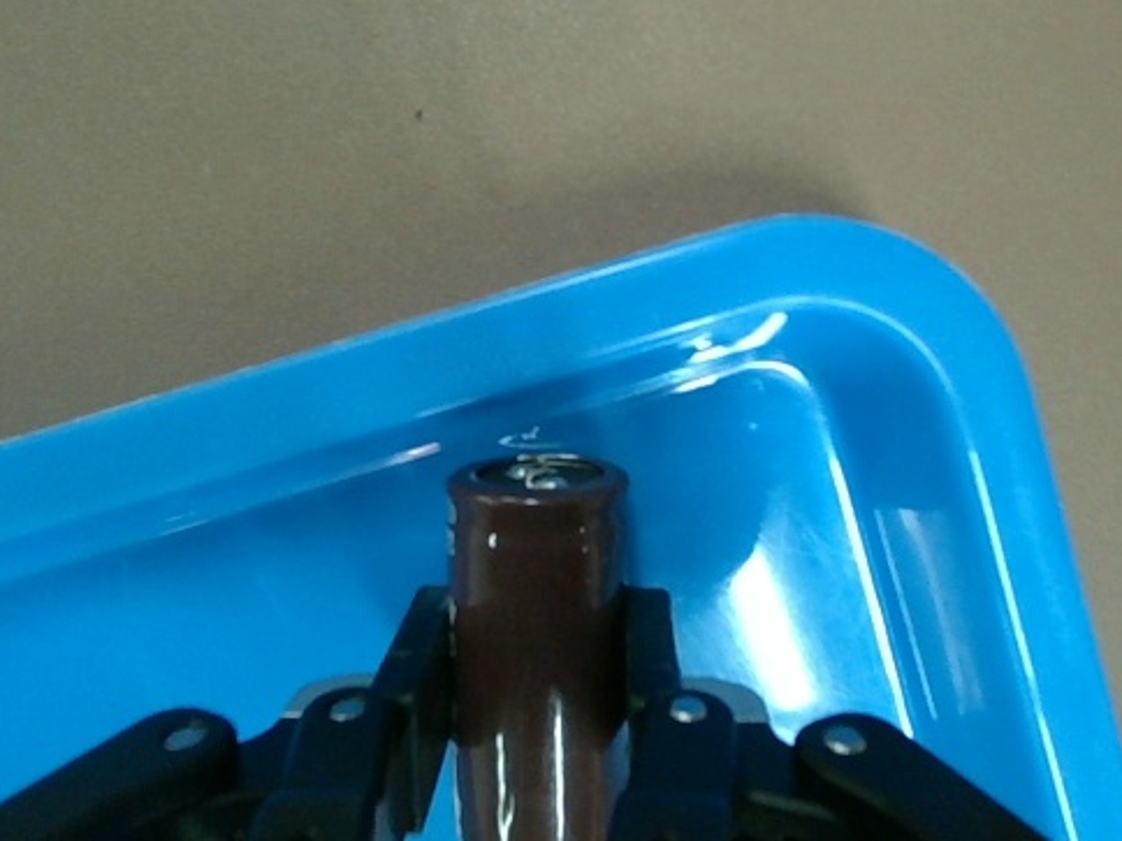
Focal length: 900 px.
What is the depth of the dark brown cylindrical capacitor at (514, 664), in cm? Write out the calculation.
Physical size ≈ 2.6 cm
Opposite edges: (455, 664), (624, 664)
Apparent size = 624 - 455 = 169 px
Depth = focal length * physical size / apparent size = 900 * 2.6 / 169 = 13.8 cm
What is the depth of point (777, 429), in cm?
16.7
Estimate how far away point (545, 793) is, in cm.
13.1
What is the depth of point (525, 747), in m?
0.130
